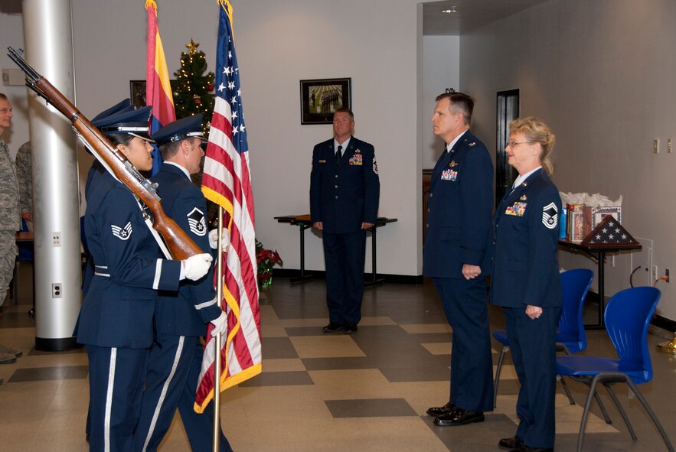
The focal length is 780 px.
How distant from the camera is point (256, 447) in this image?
3740 mm

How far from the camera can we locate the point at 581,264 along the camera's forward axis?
26.3 feet

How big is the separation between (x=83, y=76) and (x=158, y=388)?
23.9ft

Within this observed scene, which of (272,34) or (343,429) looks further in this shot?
(272,34)

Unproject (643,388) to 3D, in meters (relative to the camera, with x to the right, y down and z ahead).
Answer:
(1.86, 0.99, 4.72)

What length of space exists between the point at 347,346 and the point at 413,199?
133 inches

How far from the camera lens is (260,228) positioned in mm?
9461

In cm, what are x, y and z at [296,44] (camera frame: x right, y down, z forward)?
(-49, -213, 912)

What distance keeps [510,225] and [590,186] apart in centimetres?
469

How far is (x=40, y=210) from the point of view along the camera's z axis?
562 cm

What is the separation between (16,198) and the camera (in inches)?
211

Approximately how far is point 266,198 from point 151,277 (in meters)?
6.84

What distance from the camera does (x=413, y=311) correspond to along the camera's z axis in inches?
282

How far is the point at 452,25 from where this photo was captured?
36.1 ft

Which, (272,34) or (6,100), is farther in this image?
(272,34)

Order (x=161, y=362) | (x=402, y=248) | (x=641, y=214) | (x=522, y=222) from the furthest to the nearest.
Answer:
1. (x=402, y=248)
2. (x=641, y=214)
3. (x=522, y=222)
4. (x=161, y=362)

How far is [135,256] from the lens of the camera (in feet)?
8.50

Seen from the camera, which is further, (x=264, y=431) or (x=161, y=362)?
(x=264, y=431)

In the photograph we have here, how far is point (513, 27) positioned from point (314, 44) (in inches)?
108

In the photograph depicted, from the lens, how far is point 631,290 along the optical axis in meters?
3.59

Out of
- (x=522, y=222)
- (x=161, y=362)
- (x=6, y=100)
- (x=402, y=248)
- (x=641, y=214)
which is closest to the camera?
(x=161, y=362)

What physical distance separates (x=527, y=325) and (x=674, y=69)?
3651mm

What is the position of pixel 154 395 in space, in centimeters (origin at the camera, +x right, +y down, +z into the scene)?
(-69, 64, 290)
